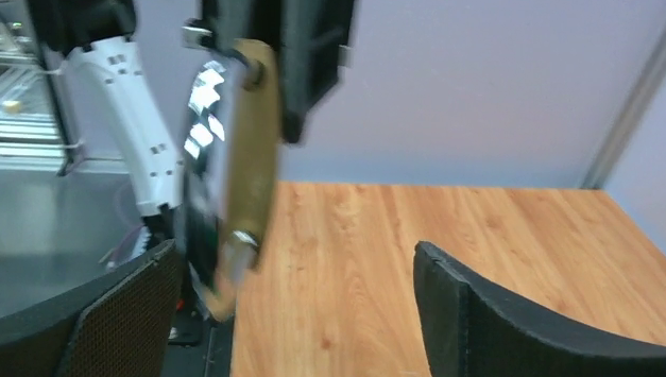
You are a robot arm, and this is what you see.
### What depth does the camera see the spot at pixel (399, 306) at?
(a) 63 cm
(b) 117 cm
(a)

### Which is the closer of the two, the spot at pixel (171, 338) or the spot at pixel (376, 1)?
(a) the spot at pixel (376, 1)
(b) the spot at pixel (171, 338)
(b)

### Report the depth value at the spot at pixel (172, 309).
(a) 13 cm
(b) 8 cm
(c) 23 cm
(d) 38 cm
(a)

